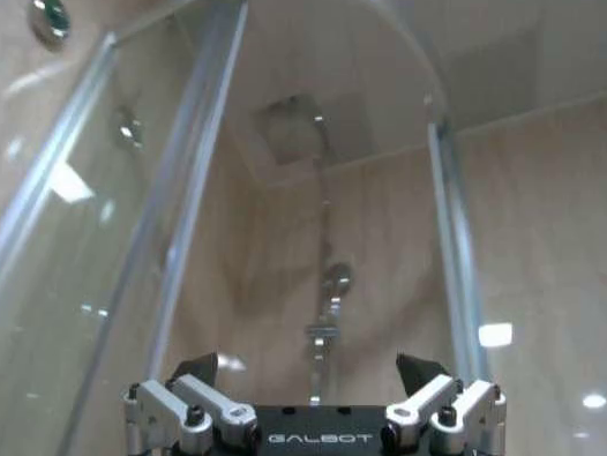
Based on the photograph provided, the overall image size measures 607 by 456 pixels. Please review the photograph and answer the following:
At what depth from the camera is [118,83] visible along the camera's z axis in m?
1.02

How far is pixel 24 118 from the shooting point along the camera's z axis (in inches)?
31.56

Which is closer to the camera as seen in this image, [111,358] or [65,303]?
[111,358]

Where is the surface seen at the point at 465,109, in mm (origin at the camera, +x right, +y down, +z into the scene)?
(623, -343, 1476)

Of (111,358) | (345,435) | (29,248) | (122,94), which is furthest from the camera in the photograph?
(122,94)

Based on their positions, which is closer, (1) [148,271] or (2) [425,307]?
(1) [148,271]

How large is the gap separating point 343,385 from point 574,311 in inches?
26.77

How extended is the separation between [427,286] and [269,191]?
86.3 cm

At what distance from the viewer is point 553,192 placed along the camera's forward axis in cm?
128.5

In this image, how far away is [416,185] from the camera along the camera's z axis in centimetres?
146.9

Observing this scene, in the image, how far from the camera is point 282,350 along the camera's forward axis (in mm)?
1357

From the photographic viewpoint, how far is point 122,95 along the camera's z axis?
3.401 ft

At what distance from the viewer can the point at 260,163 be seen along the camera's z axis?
66.96 inches

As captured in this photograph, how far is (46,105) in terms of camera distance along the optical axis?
33.72 inches

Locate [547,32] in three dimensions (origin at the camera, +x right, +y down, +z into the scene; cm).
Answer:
(80.6, -48.3, 127.8)

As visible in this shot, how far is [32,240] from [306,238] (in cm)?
101.9

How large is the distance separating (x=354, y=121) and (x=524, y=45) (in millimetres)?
608

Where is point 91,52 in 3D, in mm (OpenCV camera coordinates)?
(-571, -354, 991)

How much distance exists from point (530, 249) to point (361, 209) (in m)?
0.60

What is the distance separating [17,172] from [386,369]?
105.0 centimetres

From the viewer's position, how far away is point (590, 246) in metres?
1.15

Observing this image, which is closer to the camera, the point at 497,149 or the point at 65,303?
the point at 65,303

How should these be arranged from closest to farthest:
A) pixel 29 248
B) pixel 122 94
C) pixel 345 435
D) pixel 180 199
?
pixel 345 435 < pixel 180 199 < pixel 29 248 < pixel 122 94
